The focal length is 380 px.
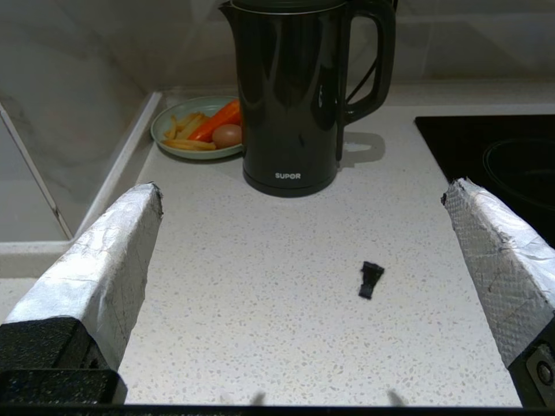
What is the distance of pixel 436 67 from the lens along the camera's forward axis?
0.696 meters

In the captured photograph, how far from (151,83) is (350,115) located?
0.392 metres

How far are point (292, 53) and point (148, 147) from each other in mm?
315

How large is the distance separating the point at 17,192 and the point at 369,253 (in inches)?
15.00

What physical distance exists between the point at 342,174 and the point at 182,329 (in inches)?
12.52

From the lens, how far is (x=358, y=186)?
0.540 m

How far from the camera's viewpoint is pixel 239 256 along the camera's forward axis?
44.5 cm

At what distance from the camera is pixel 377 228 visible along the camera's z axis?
476 mm

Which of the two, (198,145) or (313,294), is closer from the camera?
(313,294)

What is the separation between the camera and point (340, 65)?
44.2 centimetres

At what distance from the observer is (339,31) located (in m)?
0.416

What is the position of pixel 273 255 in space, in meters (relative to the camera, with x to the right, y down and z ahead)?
(-0.005, 0.056, 0.444)

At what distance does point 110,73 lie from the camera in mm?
516

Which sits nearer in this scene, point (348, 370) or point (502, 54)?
point (348, 370)

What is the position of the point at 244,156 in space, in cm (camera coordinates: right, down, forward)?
(-4.6, -7.3, 53.4)

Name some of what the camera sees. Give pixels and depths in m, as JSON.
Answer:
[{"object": "electric kettle", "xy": [288, 98], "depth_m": 0.441}, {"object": "counter", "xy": [258, 323], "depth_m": 0.377}]

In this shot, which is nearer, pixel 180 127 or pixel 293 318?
pixel 293 318

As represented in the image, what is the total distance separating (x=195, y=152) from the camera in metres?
0.582
